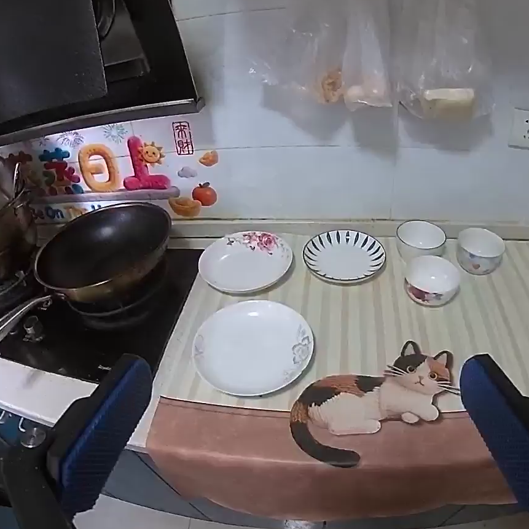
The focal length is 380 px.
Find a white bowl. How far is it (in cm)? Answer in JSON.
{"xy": [419, 238], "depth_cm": 77.2}
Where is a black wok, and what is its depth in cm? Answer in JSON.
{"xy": [104, 252], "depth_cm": 72.5}
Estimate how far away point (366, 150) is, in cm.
74.2
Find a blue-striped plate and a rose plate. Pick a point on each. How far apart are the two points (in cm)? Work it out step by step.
Blue-striped plate: at (344, 254), depth ≈ 80.6 cm
Rose plate: at (246, 260), depth ≈ 80.4 cm
Difference in the image plane ≈ 21.0 cm
Depth difference = 80.6 − 80.4 = 0.2 cm
Distance = √(difference in the image plane² + depth difference²) = √(21.0² + 0.2²) = 21.0 cm
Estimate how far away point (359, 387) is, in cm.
54.6
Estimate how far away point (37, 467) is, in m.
0.06
